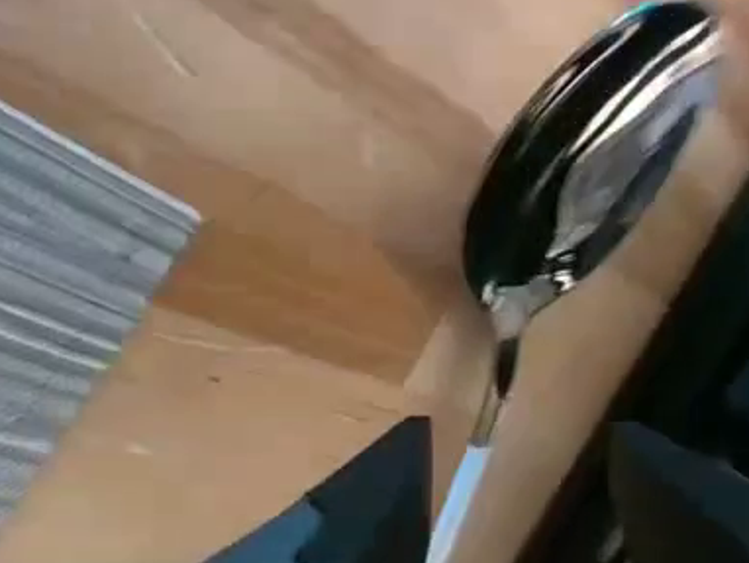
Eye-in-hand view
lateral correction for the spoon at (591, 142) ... right
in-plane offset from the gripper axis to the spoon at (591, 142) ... 0.4 inches right; 1.9 inches up
